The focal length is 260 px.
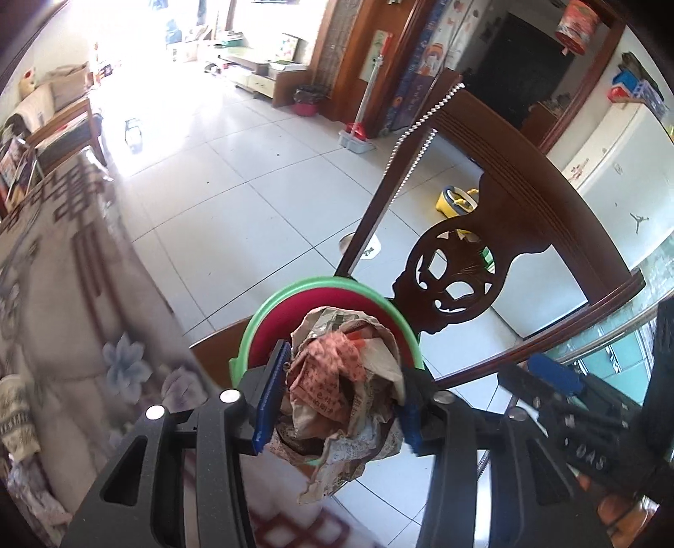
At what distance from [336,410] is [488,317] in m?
1.515

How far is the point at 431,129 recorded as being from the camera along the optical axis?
0.317 meters

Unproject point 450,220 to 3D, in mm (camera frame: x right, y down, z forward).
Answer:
(175, -99, 365)

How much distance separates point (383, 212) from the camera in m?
0.449

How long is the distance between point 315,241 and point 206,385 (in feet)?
3.544

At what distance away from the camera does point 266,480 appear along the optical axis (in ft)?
0.529

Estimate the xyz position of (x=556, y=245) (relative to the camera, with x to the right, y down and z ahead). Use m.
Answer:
(0.293, -0.052, 0.251)

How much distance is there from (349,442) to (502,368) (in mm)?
116

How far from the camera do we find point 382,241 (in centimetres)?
135.1

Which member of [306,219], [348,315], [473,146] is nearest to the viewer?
[348,315]

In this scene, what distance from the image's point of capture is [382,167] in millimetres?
1735

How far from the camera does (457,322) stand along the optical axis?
0.415 m

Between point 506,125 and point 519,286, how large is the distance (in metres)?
1.173

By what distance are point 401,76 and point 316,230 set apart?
1.469 metres

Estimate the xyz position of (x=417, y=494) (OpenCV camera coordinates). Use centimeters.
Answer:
(32.2, 83.9, 74.5)

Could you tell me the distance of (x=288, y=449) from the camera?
0.298 ft

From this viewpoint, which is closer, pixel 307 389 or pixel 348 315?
pixel 307 389

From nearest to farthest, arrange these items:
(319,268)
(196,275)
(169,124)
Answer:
1. (196,275)
2. (319,268)
3. (169,124)

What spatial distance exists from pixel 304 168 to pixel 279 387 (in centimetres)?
162.0

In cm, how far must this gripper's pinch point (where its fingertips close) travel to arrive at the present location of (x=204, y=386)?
14.8

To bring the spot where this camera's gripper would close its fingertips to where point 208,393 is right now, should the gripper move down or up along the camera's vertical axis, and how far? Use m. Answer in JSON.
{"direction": "down", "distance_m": 0.062}

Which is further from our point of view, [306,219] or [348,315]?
[306,219]

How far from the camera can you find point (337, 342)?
8.8cm

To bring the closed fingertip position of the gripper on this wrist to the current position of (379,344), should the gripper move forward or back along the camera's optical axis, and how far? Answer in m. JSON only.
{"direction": "back", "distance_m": 0.030}

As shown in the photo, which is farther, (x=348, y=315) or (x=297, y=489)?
(x=297, y=489)

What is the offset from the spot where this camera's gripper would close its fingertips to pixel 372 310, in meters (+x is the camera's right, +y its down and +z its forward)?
(0.051, 0.002, 0.242)

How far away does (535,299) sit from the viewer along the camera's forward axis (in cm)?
109.2
